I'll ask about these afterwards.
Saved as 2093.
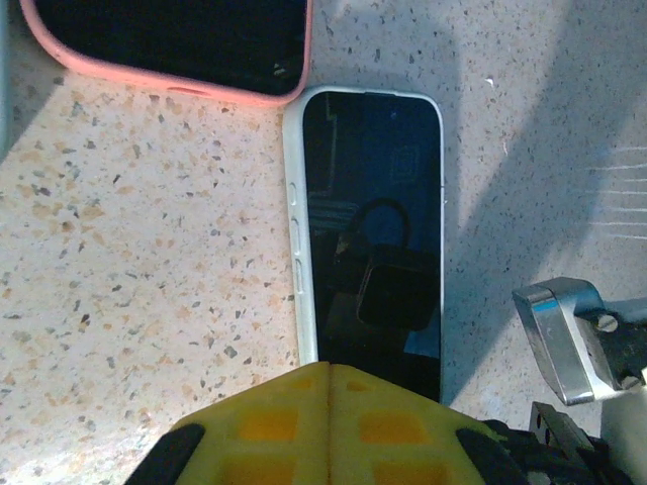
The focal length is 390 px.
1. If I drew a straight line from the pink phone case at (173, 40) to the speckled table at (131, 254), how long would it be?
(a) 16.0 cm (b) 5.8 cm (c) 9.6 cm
b
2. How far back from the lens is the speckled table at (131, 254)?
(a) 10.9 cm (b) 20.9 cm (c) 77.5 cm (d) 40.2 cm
a
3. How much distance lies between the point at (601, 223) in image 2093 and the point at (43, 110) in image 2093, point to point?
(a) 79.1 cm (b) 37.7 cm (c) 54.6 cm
b
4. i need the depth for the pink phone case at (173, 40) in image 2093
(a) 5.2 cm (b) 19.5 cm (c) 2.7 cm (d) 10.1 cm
d
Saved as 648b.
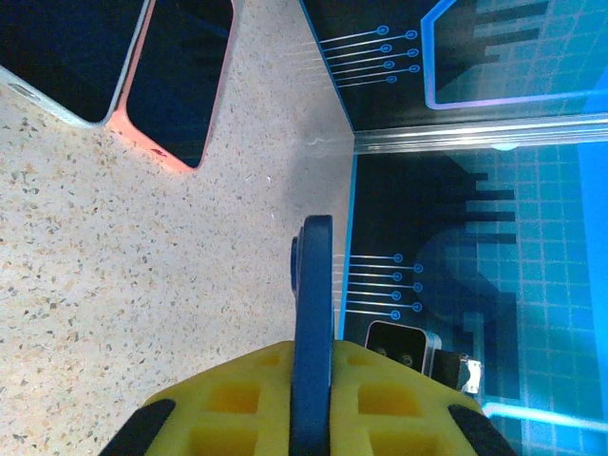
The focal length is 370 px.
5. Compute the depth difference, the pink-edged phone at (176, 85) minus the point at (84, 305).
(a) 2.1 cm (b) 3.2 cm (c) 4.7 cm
c
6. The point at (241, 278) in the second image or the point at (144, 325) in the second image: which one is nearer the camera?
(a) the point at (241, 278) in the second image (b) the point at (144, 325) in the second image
b
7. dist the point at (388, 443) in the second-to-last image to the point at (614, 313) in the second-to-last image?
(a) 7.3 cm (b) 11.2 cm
b
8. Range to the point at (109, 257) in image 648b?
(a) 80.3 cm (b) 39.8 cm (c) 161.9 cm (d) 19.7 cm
d
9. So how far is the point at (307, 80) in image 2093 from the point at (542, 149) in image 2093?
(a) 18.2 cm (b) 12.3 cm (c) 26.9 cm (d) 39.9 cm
a
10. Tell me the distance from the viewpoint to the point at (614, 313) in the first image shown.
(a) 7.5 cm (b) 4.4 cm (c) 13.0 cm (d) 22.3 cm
c
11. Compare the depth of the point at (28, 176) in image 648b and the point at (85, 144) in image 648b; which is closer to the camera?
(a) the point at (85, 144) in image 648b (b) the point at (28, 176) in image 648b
b
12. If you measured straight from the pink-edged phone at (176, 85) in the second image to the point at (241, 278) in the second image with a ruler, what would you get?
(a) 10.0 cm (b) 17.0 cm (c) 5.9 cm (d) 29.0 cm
b
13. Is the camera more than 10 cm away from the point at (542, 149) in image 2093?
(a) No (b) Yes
b
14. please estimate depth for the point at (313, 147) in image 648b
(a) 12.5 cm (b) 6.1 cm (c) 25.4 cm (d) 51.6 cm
d
